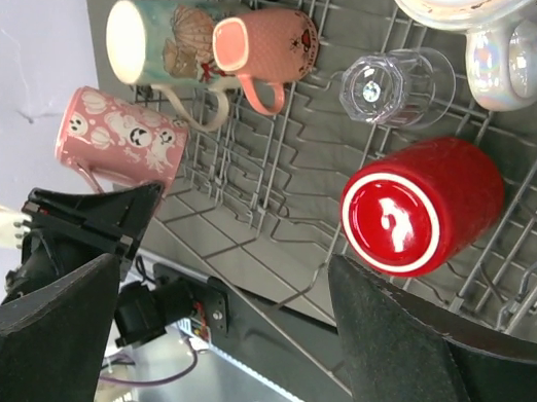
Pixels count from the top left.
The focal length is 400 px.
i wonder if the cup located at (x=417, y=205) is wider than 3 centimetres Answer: yes
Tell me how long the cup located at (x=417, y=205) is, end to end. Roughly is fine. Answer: That's around 11 centimetres.
